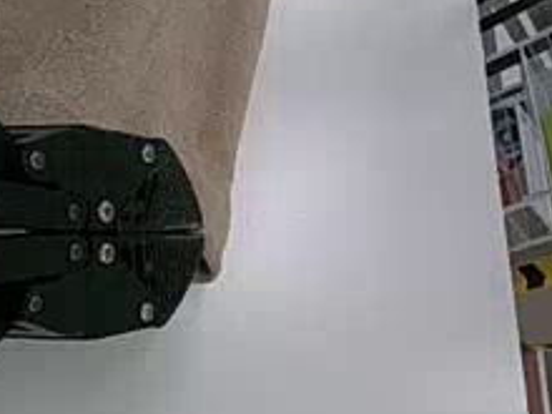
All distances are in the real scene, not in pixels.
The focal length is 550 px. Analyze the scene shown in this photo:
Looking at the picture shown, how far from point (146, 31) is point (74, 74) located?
0.048 metres

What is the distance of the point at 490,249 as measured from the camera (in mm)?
557

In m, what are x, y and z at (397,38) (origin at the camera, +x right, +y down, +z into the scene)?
(0.124, -0.172, 0.549)

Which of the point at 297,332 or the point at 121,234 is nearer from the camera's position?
the point at 121,234

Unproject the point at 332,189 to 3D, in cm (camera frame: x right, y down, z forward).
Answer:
(3.9, -1.2, 37.2)

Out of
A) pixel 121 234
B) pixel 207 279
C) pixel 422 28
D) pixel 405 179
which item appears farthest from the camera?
pixel 422 28

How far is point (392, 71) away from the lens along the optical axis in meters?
0.514

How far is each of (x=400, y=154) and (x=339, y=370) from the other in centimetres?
22.2

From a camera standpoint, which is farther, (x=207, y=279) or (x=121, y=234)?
(x=207, y=279)

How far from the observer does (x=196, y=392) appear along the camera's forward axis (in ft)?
0.791

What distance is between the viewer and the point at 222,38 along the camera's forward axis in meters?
0.322

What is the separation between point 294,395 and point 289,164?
5.49 inches

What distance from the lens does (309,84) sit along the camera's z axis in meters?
0.394

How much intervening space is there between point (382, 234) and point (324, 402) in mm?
145

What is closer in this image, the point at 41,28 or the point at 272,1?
the point at 41,28

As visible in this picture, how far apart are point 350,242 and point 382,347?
2.89 inches

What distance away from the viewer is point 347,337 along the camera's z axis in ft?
1.076

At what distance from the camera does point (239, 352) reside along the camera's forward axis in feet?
0.872

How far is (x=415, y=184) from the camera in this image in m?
0.469

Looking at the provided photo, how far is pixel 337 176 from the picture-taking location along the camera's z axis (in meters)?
0.380

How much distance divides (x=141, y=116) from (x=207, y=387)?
0.401 feet

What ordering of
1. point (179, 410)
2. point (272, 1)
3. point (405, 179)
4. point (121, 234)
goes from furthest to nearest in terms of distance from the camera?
point (405, 179) → point (272, 1) → point (179, 410) → point (121, 234)

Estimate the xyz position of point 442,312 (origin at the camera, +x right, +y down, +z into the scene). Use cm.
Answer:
(13.7, 8.7, 43.2)
